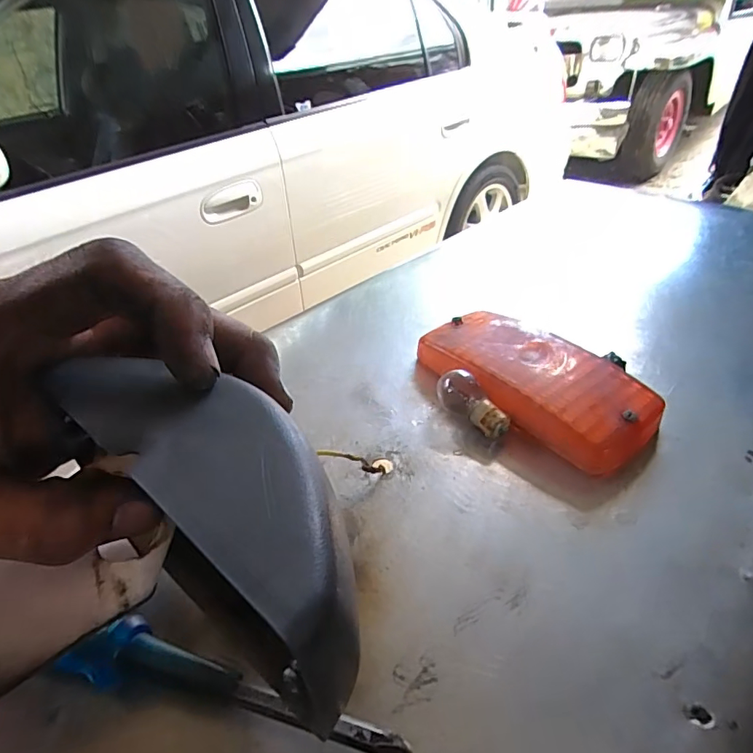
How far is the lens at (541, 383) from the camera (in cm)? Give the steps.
Opposite edges: (451, 319), (645, 447)
Physical span: about 13.3 cm
Span in the image = sqrt((645 - 451)^2 + (447 - 319)^2) = 232 px
Focal length: about 480 px
Depth = focal length * physical span / span in the image = 480 * 13.3 / 232 = 27.5 cm
